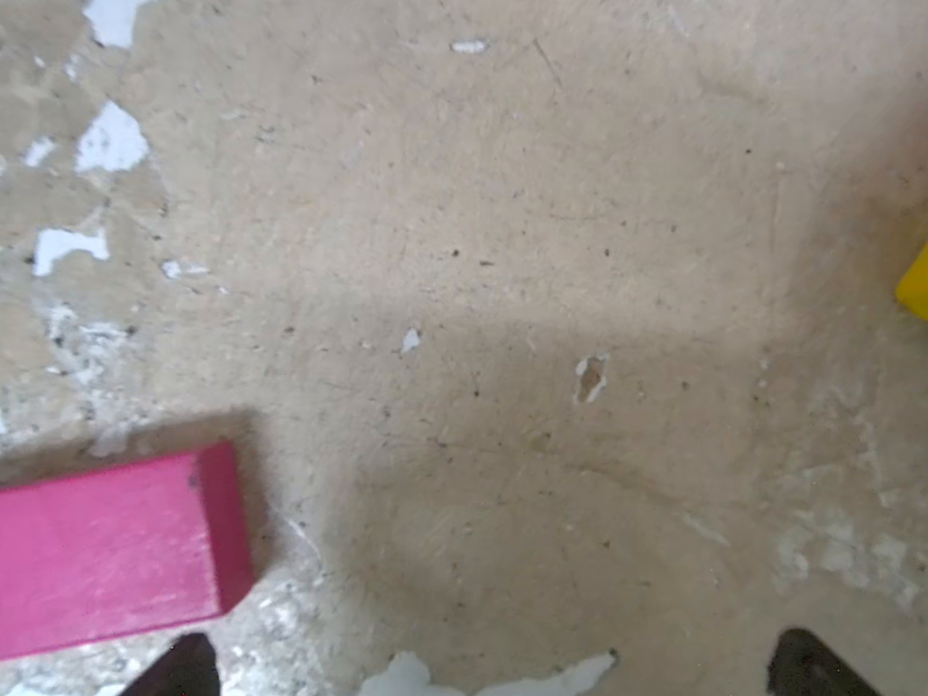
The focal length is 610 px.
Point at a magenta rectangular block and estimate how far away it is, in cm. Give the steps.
Pixel: (111, 554)
Opposite edges: (50, 480), (83, 642)
Size in pixels = sqrt((83 - 50)^2 + (642 - 480)^2) = 165 px
True size: about 2.8 cm
Depth = focal length * true size / size in pixels = 610 * 2.8 / 165 = 10.4 cm
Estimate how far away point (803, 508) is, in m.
0.125
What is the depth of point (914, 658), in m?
0.123
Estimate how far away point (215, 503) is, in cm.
11.5
